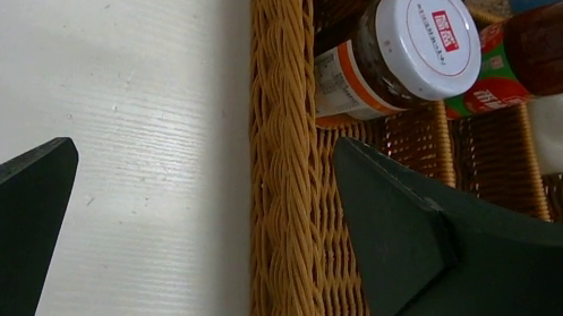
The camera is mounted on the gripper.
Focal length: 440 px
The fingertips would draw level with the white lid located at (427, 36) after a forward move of 0.07 meters.
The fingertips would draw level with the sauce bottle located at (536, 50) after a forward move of 0.09 meters.
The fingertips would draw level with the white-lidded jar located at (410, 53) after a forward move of 0.06 meters.
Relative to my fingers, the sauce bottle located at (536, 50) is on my right.
